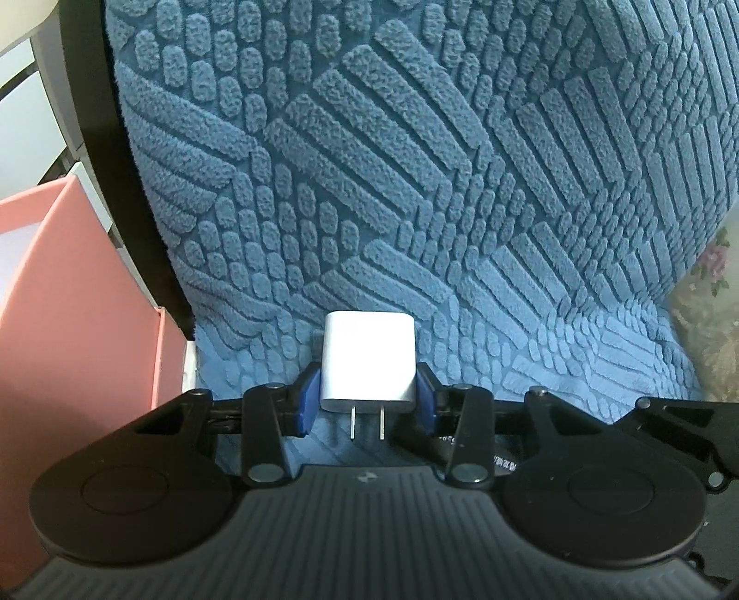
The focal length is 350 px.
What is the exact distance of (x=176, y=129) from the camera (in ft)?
0.302

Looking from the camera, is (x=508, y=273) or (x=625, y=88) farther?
(x=508, y=273)

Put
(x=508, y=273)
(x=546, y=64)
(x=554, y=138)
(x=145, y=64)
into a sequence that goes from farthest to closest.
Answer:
(x=508, y=273) → (x=554, y=138) → (x=546, y=64) → (x=145, y=64)

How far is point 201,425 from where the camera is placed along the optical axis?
0.243ft

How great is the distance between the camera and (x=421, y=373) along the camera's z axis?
5.26 inches

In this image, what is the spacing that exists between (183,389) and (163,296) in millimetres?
51

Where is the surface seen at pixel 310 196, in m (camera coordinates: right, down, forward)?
(-0.022, -0.035, 0.125)

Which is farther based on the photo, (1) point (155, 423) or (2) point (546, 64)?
(2) point (546, 64)

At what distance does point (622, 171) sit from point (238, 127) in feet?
0.565

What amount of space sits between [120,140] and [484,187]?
14.6 cm

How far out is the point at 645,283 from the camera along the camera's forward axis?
19.4 cm

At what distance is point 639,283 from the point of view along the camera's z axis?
19.2cm

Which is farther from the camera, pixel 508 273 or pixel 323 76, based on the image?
pixel 508 273

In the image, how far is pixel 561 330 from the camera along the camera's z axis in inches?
7.86

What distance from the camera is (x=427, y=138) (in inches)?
4.54

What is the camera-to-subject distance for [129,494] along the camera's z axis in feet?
0.151

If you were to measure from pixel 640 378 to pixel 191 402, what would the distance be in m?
0.262

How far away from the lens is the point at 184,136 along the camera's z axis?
3.75 inches

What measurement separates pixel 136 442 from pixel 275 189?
0.097 metres

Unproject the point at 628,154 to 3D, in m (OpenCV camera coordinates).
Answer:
(0.124, -0.066, 0.122)

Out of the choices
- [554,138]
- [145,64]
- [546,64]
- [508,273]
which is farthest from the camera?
[508,273]

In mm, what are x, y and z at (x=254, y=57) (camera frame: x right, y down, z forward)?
(-35, -71, 83)

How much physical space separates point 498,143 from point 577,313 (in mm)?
137
